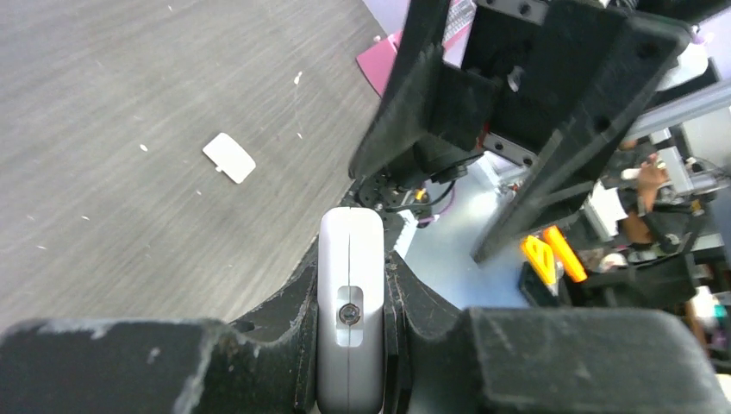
| range to pixel (356, 197) | 50.9 cm |
| far object pixel (401, 140) vs pixel (122, 209) | Pixel (122, 209) |
| pixel (576, 84) distance to camera | 18.6 cm |
| pixel (651, 329) range from camera | 3.3 cm |
| depth to pixel (247, 253) | 38.0 cm |
| pixel (513, 74) z-depth | 21.4 cm |
| direct distance pixel (651, 329)–pixel (247, 253) | 37.8 cm |
